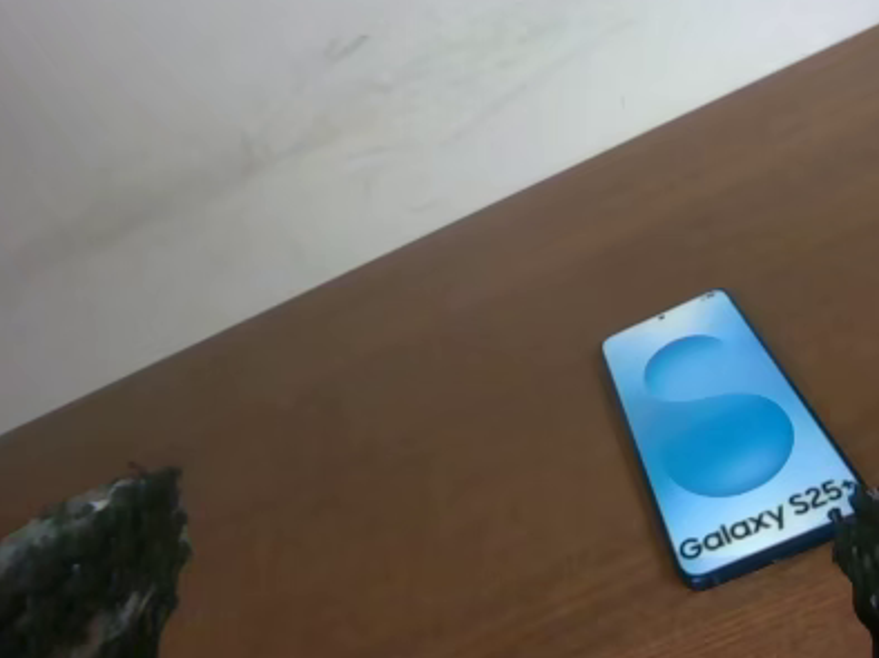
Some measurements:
**Question:** Forward gap along the gripper's axis between gripper tips and the phone?
**Answer:** 15.4 cm.

**Question:** Sideways distance, fingertips to the phone?
**Answer:** 9.1 cm right.

